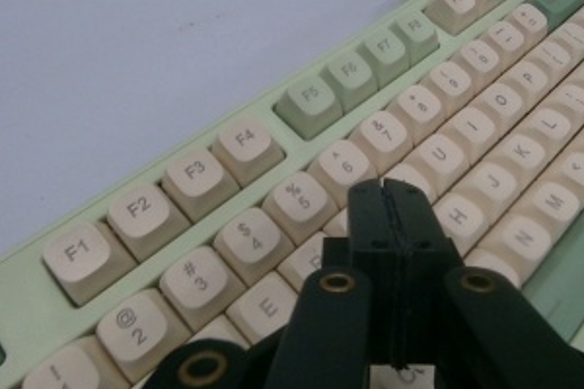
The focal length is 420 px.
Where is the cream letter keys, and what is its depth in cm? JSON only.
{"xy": [468, 214], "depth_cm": 14.1}
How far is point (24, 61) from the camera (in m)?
0.20
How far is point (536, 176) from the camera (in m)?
0.15
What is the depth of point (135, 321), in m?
0.11
